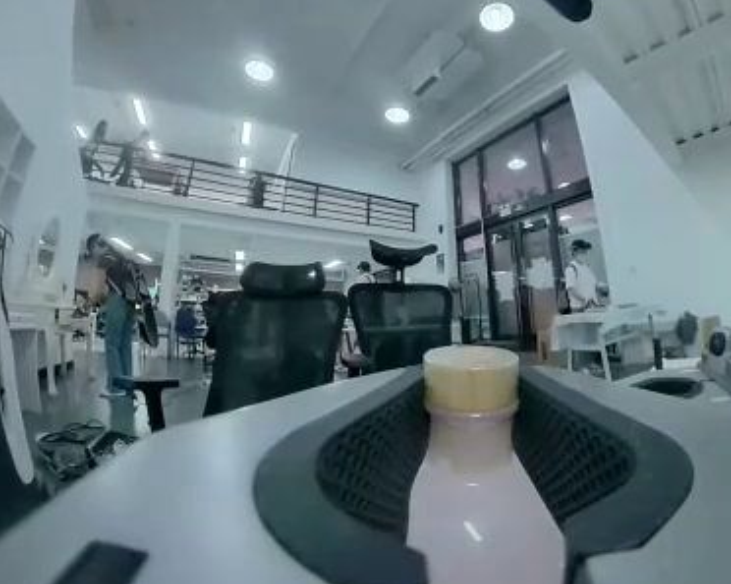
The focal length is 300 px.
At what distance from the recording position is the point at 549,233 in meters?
4.38

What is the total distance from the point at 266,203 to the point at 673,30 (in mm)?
6965

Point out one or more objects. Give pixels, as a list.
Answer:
- bottle [468,520]

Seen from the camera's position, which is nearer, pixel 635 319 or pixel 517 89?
pixel 635 319

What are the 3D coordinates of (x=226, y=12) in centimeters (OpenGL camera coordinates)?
(-282.5, 448.5, -383.5)

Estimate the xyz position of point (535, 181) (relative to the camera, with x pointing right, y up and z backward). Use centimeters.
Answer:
(309.0, 201.0, -458.9)

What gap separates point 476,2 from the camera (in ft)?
10.03

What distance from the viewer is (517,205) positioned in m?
4.96

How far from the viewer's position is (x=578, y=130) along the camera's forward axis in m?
3.30

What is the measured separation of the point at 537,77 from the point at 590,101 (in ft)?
3.93

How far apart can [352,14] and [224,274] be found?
5.62m

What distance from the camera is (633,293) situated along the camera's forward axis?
288.2 centimetres

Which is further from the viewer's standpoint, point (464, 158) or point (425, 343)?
point (464, 158)

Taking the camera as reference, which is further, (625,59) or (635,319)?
(635,319)

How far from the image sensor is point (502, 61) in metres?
4.12

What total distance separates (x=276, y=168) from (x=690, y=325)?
8938 millimetres

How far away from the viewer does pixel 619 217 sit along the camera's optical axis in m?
2.94

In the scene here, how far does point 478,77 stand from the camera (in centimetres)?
463.2
